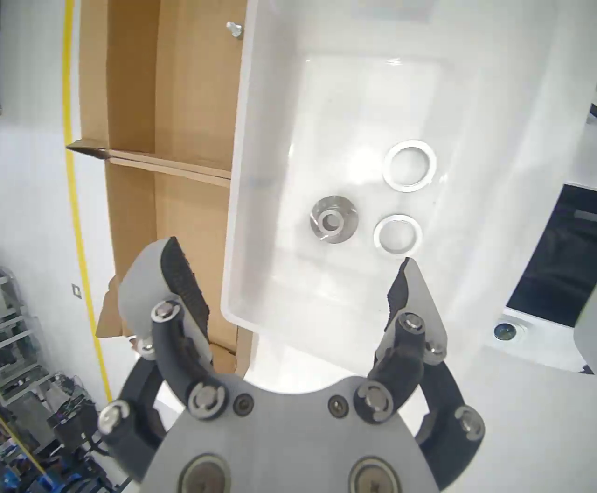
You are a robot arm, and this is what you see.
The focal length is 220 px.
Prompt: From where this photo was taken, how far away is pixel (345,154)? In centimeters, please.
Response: 24.4 cm.

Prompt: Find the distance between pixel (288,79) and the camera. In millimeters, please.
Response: Around 226 mm.

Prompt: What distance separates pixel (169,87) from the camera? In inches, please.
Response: Estimated at 11.6 in.

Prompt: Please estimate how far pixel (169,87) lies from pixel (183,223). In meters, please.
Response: Straight line: 0.190 m.

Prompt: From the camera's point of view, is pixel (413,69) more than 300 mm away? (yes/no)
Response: No

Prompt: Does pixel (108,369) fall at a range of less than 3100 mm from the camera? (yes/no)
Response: Yes

